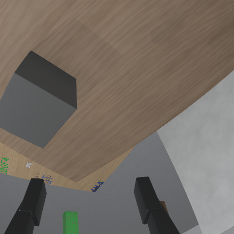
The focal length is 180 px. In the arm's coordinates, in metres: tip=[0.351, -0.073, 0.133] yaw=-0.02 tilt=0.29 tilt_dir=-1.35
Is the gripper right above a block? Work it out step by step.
Block: at (36, 101)
Spot straight below the gripper: (81, 87)
Gap right in the picture ≈ -0.038 m
Gap up in the picture ≈ 0.022 m, ignoring height (the point only appears below the landing spot because of the viewpoint)
Picture right, in the arm's axes = (cos(yaw), sin(yaw)) = (cos(-0.02), sin(-0.02)) = (1.000, -0.020)
Picture up, in the arm's axes = (-sin(yaw), cos(yaw)) = (0.020, 1.000)
Move = gap right · picture right + gap up · picture up = -0.038 · (1.000, -0.020) + 0.022 · (0.020, 1.000) = (-0.038, 0.023) m
New position = tip + move = (0.351, -0.073) + (-0.038, 0.023) = (0.313, -0.050) m
Distance to move = √((-0.038)² + 0.023²) = 0.044 m
Lined up (within 0.02 m)? 0.044 ≥ 0.02, so no
